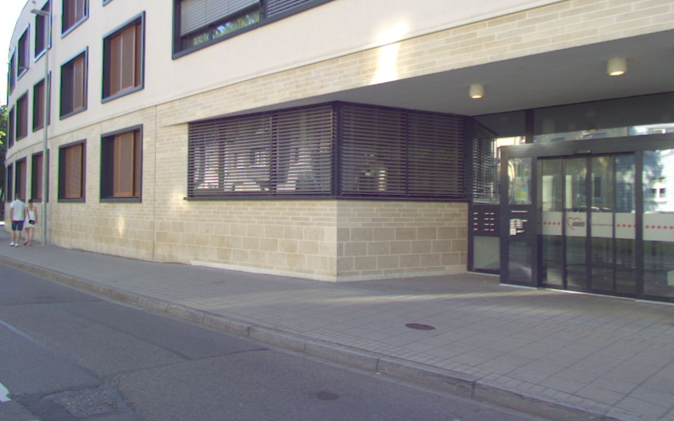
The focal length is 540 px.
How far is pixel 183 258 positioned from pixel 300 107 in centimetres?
513

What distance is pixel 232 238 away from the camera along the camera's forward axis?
11746 mm

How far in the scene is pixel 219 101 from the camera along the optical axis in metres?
11.4

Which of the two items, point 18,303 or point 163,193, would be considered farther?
point 163,193

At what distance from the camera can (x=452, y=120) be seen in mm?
10382

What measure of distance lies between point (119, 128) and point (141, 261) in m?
3.88

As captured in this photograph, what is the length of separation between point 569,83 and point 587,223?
470cm

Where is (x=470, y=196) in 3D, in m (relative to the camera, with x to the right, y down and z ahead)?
(2.82, -0.30, 11.86)

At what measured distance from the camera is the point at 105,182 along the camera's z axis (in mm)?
16318

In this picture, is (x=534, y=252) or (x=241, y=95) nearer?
(x=534, y=252)

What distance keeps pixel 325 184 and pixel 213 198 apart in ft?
10.7

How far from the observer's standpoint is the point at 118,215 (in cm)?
1490

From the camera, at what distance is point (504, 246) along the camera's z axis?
11251 millimetres

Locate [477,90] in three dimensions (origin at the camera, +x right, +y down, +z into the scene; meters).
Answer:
(2.01, -1.68, 7.94)

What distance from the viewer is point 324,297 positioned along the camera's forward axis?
33.4 ft

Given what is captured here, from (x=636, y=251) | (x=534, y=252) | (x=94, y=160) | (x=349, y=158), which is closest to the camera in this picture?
(x=636, y=251)

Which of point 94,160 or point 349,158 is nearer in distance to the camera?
point 349,158

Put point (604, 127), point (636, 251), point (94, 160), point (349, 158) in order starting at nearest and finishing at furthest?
point (636, 251)
point (349, 158)
point (604, 127)
point (94, 160)

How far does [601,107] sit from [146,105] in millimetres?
10533

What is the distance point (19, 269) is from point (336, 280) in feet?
38.8

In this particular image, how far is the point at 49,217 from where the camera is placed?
20.0 metres

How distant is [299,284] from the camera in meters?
10.6

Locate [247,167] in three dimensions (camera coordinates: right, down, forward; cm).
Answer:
(-191, -89, 1153)
